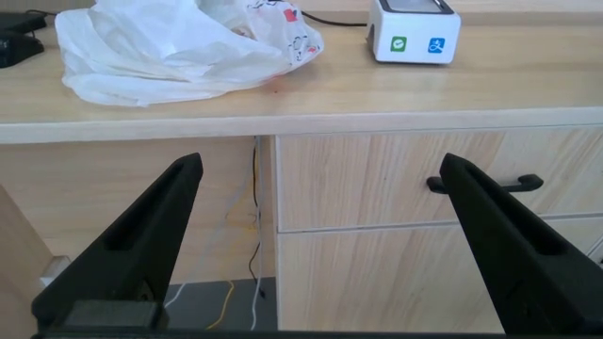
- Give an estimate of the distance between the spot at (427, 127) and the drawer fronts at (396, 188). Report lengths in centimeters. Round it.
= 8
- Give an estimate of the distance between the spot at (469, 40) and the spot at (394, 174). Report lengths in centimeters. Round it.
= 25
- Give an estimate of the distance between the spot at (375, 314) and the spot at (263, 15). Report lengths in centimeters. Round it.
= 50
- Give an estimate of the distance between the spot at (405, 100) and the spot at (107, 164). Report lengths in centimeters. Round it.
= 81
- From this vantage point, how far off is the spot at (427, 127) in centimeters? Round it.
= 30
